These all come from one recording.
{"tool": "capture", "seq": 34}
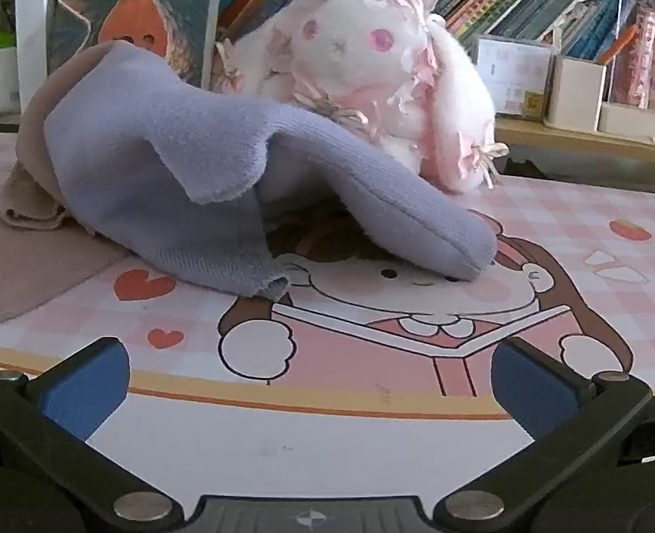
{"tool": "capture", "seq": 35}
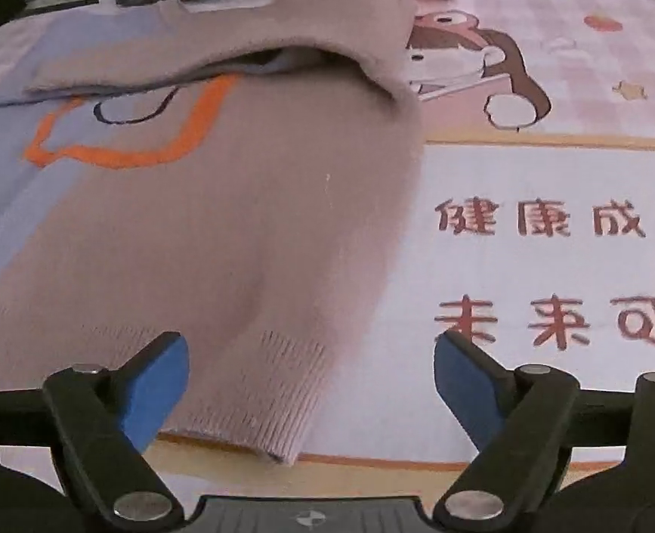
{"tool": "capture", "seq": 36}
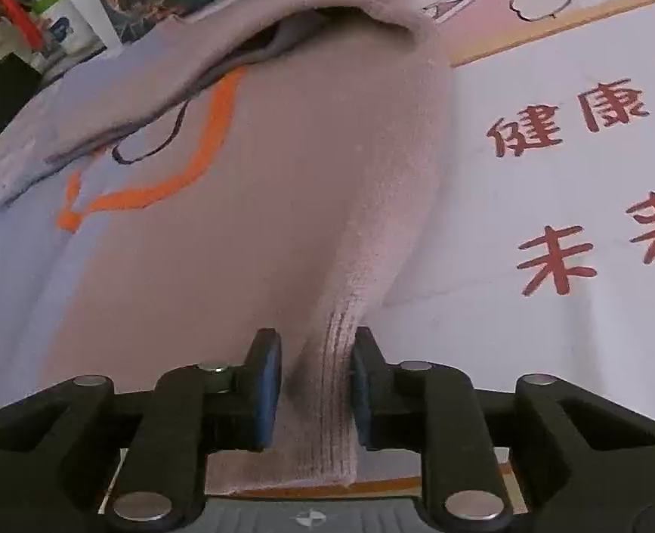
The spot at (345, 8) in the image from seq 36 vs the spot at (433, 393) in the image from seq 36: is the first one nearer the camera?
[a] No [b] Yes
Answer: [a]
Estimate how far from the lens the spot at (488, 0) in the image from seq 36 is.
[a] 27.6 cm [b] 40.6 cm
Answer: [a]
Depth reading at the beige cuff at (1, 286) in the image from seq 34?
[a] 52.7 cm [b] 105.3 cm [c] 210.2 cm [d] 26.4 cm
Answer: [d]
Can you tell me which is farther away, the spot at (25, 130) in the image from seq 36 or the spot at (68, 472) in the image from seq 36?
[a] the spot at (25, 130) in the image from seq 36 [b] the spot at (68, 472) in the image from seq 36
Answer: [a]
